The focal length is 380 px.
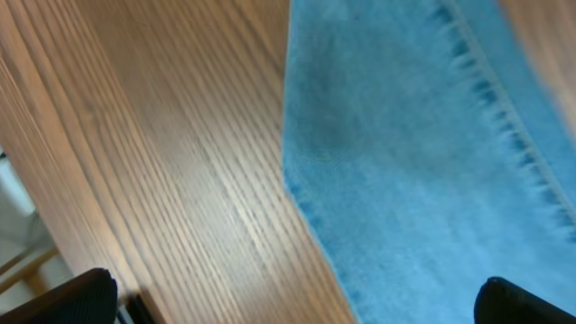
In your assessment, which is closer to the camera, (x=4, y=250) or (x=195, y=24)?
(x=195, y=24)

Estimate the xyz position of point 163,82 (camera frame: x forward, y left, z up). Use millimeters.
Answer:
(281, 91, 58)

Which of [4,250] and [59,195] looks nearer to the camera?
[59,195]

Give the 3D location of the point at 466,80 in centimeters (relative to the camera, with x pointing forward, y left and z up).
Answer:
(22.3, -10.7, 4.9)

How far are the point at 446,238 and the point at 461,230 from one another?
0.011 meters

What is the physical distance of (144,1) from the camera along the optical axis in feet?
0.890

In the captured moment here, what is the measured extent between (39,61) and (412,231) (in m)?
0.315

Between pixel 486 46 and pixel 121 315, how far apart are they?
336 mm

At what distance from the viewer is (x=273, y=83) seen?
258 millimetres

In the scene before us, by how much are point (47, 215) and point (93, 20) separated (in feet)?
0.582

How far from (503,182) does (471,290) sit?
0.253 ft

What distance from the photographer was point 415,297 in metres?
0.263

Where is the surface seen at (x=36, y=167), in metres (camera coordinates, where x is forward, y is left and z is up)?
(0.334, 0.217, -0.004)

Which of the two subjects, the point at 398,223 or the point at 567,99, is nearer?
the point at 567,99

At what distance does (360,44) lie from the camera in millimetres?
236

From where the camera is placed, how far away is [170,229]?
309mm

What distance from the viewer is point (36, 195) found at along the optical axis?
341 millimetres

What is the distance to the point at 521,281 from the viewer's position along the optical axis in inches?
9.46

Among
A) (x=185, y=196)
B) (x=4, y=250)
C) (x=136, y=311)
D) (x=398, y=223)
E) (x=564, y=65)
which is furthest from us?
(x=4, y=250)

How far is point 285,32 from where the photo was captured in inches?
9.76

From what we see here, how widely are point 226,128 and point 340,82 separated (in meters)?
0.088

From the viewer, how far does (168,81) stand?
280 millimetres

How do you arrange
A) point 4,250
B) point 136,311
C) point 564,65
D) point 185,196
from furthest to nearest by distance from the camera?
point 4,250 > point 136,311 > point 185,196 > point 564,65
